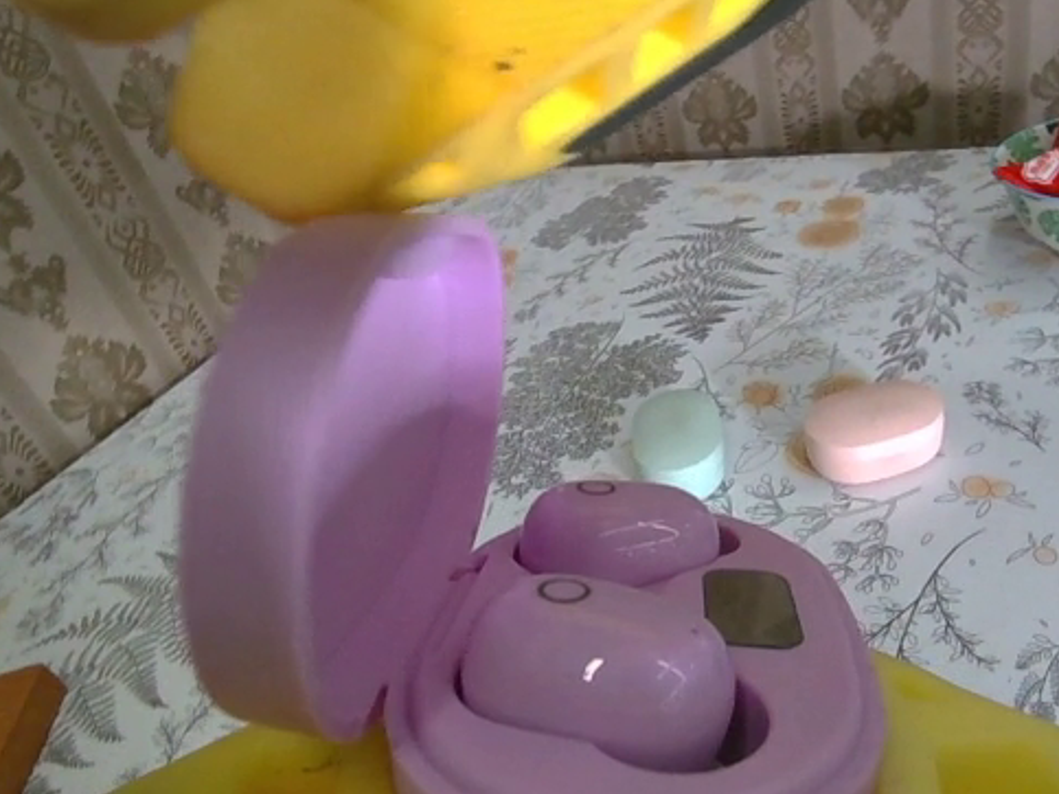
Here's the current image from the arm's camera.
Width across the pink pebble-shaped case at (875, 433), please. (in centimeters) 4.0 centimeters
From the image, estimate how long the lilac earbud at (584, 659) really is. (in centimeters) 2.0 centimeters
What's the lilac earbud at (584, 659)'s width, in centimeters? 1.2 centimeters
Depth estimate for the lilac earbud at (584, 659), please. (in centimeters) 6.0 centimeters
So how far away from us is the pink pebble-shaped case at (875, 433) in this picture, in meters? 0.350 meters
